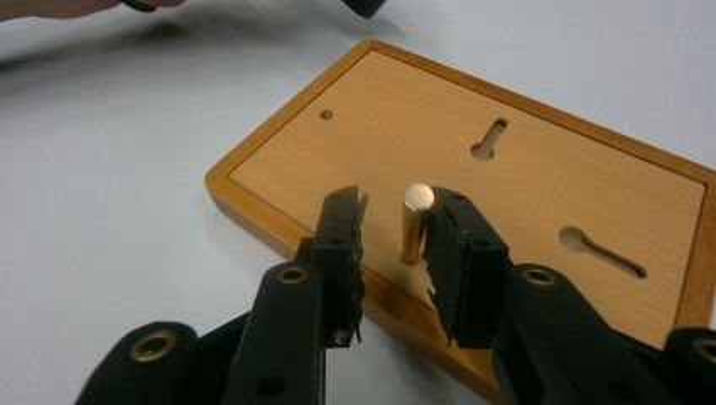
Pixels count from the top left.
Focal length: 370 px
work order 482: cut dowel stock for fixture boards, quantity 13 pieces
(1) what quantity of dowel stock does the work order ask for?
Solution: 13 pieces
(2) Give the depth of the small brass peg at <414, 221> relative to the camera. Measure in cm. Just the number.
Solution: 9.2
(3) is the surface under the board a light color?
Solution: yes, the surface is white or pale grey.
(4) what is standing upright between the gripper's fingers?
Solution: a shiny gold-colored peg
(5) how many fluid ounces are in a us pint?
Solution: 16 fluid ounces
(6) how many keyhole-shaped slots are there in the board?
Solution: two
